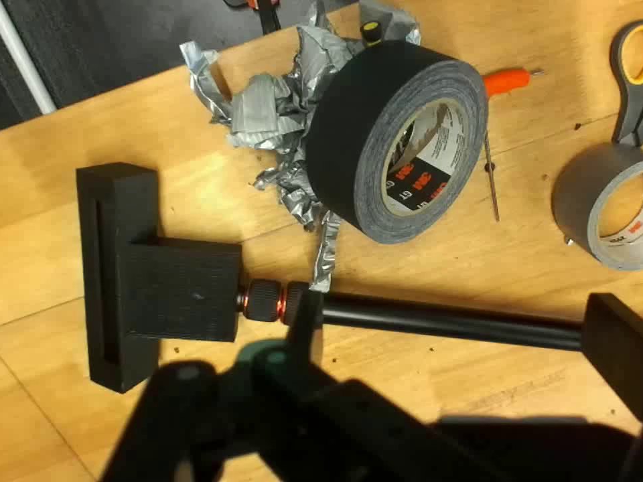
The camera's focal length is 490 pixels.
**Question:** What's the distance from my viewpoint to the long black bar clamp at pixel (x=442, y=320)? Roughly is fine.
**Answer:** 40 centimetres

**Question:** How far into the scene is the larger black tape roll at pixel (x=362, y=128), counting from the camera? Roughly is fine.
**Answer:** 28 centimetres

**Question:** Order the spot at pixel (x=60, y=48) and the spot at pixel (x=325, y=25) by distance to the camera: which is closest?
**Answer:** the spot at pixel (x=325, y=25)

**Question:** Tell me the distance from the viewpoint to the spot at pixel (x=641, y=192). Roughly is fine.
**Answer:** 41 centimetres

**Question:** Identify whichever of the spot at pixel (x=41, y=111) and the spot at pixel (x=283, y=295) lies farther from the camera.
**Answer:** the spot at pixel (x=41, y=111)

**Question:** Which sits further from the lens, the spot at pixel (x=7, y=84) or the spot at pixel (x=386, y=298)?
**Answer:** the spot at pixel (x=7, y=84)

